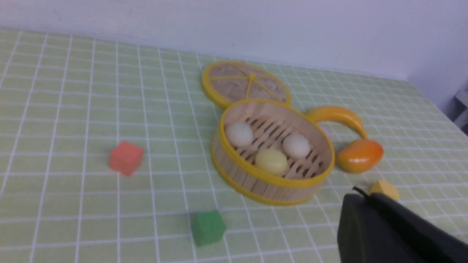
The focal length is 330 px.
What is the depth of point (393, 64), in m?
1.066
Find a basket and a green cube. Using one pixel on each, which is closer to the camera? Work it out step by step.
Basket: pixel (275, 121), depth ≈ 68.0 cm
Green cube: pixel (208, 227), depth ≈ 44.3 cm
Compare the depths: 44.3 < 68.0
Closer to the camera: green cube
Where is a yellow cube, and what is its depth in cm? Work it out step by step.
Pixel: (382, 187)
Edges: (372, 185), (398, 192)
Size in pixels = √((398 − 372)² + (192 − 185)²) = 27 px
Actual size ≈ 4.9 cm
Depth = focal length × actual size ÷ size in pixels = 330 × 4.9 ÷ 27 = 59.9 cm
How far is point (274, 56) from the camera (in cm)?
93.0
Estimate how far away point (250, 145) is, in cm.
60.6
